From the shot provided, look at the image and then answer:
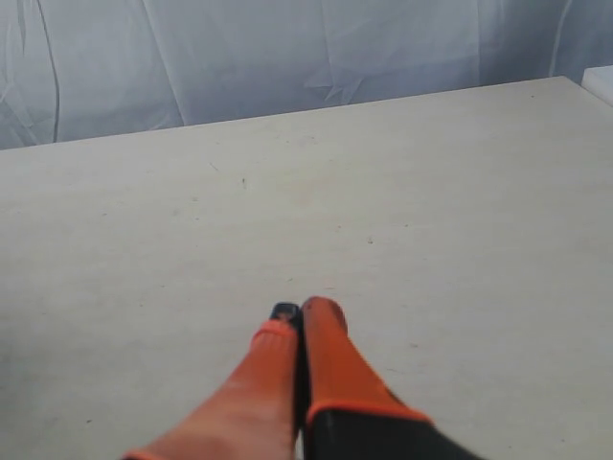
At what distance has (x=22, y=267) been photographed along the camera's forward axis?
45.5cm

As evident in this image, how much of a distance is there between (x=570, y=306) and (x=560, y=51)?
500 mm

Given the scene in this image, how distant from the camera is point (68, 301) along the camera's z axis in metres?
0.41

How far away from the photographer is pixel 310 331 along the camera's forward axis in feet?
0.32

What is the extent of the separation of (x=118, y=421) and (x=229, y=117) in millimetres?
534

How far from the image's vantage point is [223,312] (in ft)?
1.21

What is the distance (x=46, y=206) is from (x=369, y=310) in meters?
0.41

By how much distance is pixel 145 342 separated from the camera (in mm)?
355

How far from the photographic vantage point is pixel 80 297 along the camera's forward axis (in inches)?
16.07

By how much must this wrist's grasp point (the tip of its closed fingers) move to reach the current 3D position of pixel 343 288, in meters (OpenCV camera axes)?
(0.031, 0.030, 0.251)

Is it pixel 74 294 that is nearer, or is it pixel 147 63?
pixel 74 294

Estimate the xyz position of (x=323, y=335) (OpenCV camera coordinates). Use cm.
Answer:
(0.4, 2.5, 9.5)

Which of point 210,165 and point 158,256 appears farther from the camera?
point 210,165

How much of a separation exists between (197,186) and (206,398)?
10.88 inches

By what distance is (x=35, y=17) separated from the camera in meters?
0.67

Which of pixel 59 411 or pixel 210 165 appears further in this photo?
pixel 210 165

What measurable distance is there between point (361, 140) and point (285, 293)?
0.26 m

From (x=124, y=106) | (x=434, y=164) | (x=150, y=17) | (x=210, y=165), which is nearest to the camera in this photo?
(x=434, y=164)

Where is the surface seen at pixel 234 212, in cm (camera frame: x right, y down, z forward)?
(-7.2, 0.2, 48.1)

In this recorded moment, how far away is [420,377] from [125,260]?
28.4cm

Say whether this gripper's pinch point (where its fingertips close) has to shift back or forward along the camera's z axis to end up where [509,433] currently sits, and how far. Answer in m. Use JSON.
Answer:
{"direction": "forward", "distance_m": 0.143}

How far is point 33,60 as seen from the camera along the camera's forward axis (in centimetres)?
71.3

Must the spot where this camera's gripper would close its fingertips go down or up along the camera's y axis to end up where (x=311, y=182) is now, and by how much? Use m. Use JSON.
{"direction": "up", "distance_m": 0.061}

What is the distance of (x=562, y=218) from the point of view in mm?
403

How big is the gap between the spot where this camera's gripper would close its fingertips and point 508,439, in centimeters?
20.2

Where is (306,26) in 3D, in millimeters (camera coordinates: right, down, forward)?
(1, -259, 669)

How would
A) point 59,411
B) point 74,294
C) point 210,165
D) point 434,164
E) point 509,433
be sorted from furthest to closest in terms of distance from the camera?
point 210,165, point 434,164, point 74,294, point 59,411, point 509,433
